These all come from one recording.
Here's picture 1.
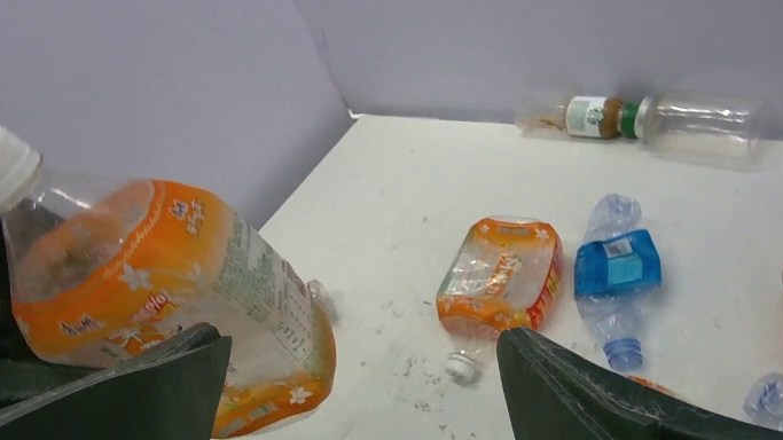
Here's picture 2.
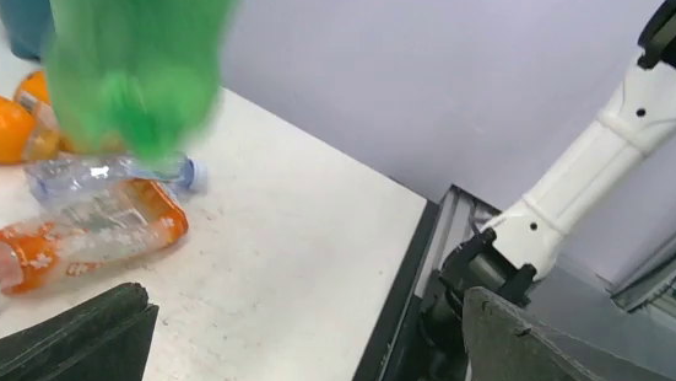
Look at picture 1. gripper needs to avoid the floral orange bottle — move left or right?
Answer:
right
